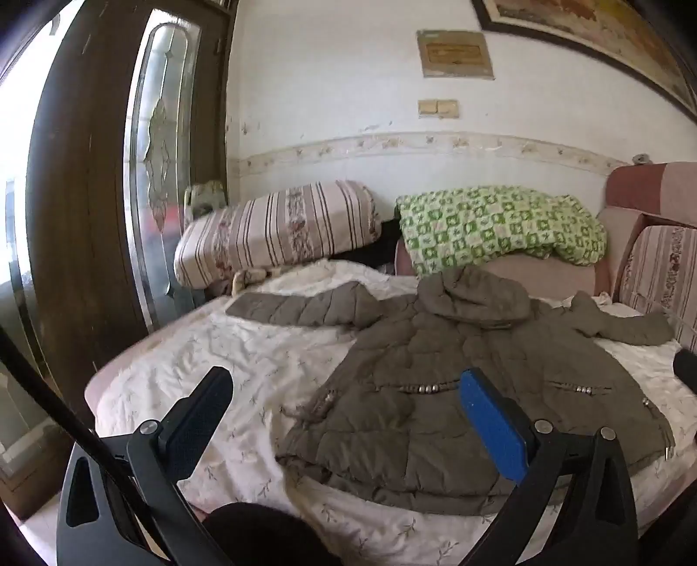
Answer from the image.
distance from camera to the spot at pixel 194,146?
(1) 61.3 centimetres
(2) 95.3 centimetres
2
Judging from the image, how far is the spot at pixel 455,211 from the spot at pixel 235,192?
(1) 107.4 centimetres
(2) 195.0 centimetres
1
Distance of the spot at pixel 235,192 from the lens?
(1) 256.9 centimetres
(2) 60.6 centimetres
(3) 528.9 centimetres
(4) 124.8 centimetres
4
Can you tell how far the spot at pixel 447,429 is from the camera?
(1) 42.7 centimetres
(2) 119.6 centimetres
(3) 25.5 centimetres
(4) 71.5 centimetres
3
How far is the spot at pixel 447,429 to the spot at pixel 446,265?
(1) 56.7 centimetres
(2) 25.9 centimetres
1
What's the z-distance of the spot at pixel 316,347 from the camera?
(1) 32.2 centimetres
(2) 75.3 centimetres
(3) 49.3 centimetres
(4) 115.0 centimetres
3
